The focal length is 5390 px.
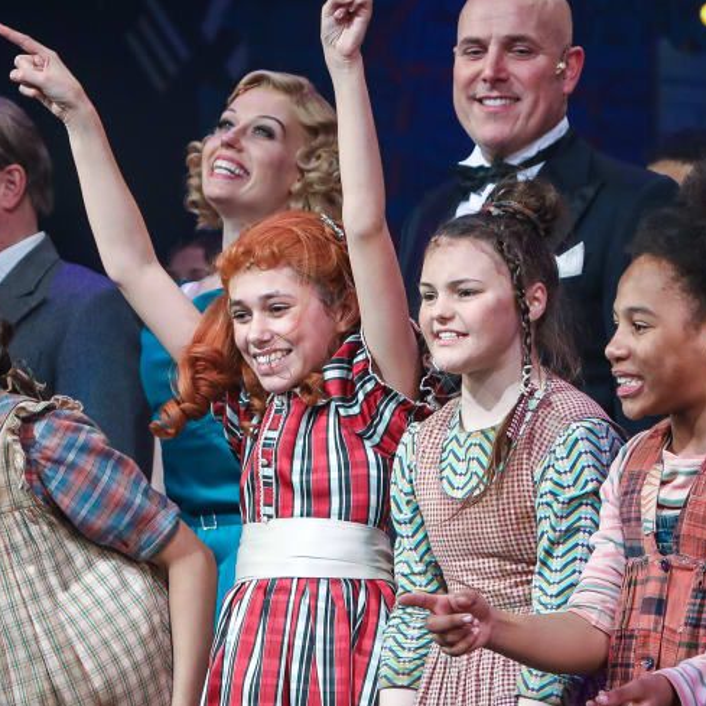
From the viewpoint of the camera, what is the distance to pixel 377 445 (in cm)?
760

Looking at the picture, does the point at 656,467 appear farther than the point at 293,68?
No

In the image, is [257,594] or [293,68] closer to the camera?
[257,594]

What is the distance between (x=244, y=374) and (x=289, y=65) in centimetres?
464

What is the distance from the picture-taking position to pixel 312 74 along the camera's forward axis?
490 inches

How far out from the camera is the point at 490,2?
838cm

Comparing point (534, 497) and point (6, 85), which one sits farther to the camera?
point (6, 85)

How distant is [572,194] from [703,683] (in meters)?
2.07

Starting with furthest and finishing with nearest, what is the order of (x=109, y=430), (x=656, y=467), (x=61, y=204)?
(x=61, y=204)
(x=109, y=430)
(x=656, y=467)

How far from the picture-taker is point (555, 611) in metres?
6.83

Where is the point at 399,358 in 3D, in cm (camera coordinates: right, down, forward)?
(6, 1, 758)

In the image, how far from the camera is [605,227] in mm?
8135

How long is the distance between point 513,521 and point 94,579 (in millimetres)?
1001

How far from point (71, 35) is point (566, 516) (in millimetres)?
5360

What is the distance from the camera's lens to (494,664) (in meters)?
7.08

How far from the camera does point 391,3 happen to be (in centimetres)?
1235

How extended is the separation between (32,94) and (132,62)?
3723 mm

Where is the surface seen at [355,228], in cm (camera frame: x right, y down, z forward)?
(0, -17, 746)

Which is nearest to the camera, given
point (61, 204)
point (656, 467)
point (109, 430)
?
point (656, 467)

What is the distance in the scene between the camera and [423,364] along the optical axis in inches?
308

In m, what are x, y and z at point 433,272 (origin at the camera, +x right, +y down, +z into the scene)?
(0.11, -0.11, 7.25)

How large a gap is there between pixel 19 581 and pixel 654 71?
14.6ft

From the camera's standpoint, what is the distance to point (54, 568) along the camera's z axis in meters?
7.89
